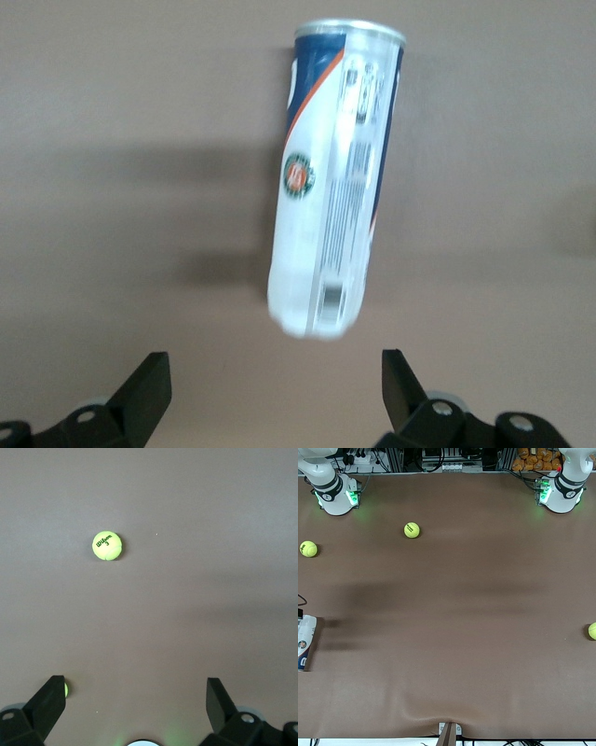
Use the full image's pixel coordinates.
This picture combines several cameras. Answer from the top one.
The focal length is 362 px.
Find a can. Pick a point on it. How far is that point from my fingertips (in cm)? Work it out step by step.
Where the fingertips would meet: pixel (276, 357), depth ≈ 16.4 cm
Can: pixel (335, 179), depth ≈ 22.8 cm
Ahead = object depth - fingertip depth = 22.8 - 16.4 = 6.4 cm
Right of the fingertips ≈ 3.3 cm
Down from the fingertips ≈ -8.9 cm
Straight-line distance = √(ahead² + right² + down²) = √(6.4² + 3.3² + (-8.9)²) = 11.4 cm
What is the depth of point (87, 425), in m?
0.098
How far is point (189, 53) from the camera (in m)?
0.277
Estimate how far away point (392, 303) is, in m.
0.328
